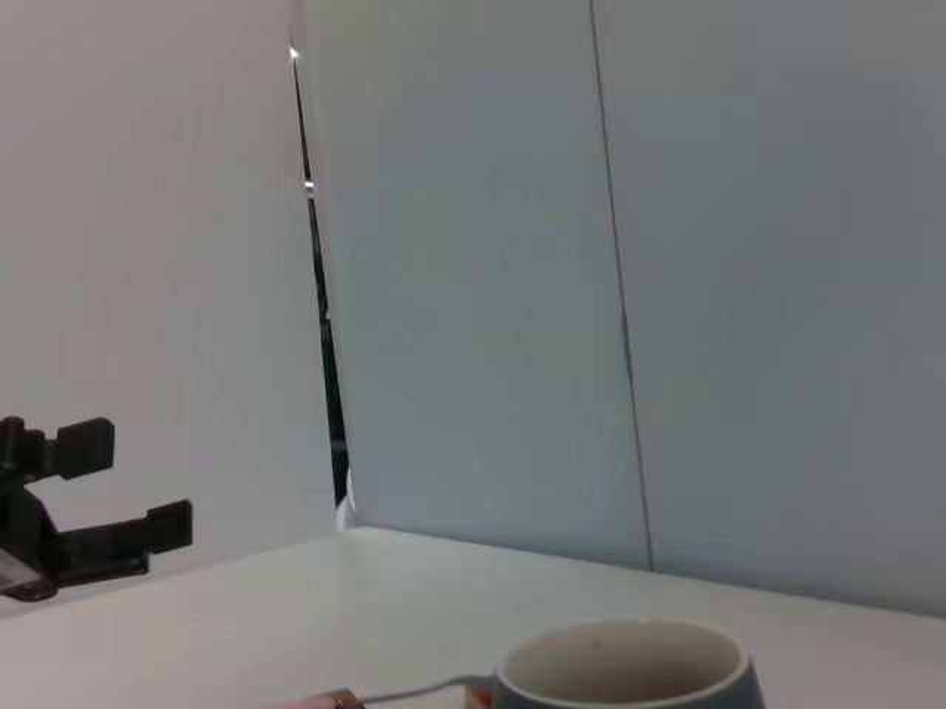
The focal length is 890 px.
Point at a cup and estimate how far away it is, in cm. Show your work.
Location: (606, 663)
Edge pixels: (503, 663), (751, 663)
Apparent span = 751 − 503 = 248 px
Real span ≈ 7.9 cm
Distance = focal length × real span / apparent span = 890 × 7.9 / 248 = 28.4 cm
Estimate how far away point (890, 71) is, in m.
0.540
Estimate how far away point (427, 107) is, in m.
0.856
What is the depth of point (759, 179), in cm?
61.0
